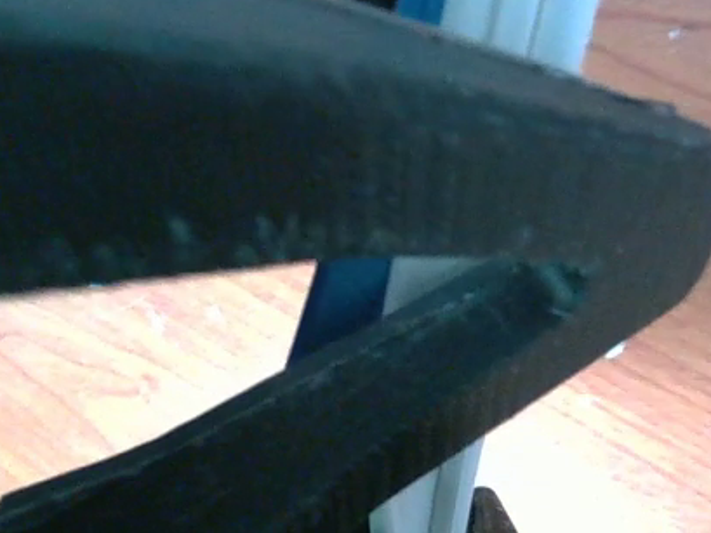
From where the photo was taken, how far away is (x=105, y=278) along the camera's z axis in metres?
0.029

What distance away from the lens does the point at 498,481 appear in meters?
0.192

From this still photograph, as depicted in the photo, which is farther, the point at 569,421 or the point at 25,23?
the point at 569,421

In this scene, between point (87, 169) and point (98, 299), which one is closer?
point (87, 169)

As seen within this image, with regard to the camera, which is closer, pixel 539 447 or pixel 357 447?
pixel 357 447

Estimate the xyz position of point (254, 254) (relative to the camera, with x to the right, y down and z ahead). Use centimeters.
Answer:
(-0.5, -0.1, 3.2)

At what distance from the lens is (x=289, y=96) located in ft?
0.099

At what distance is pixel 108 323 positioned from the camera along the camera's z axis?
10.45 inches

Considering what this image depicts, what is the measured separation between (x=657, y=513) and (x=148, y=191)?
0.593 ft

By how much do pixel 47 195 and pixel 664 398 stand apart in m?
0.176

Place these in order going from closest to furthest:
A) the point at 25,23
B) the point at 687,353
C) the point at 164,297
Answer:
the point at 25,23
the point at 687,353
the point at 164,297

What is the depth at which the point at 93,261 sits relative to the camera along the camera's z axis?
29 mm

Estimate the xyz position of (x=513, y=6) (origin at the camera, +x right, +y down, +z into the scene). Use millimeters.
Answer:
(12, -20, 53)

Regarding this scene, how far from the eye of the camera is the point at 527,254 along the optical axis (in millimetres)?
43

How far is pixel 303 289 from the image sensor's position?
225mm

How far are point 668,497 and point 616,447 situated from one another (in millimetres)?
18

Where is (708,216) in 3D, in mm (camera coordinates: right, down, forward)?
(29, -4, 53)

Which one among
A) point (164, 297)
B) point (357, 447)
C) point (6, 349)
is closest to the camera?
point (357, 447)

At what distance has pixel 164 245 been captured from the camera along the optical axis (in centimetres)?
3.0

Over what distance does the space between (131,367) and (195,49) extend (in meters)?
0.247

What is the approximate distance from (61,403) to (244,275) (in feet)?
0.326

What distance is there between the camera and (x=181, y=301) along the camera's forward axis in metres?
0.250

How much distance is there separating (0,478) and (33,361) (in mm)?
52
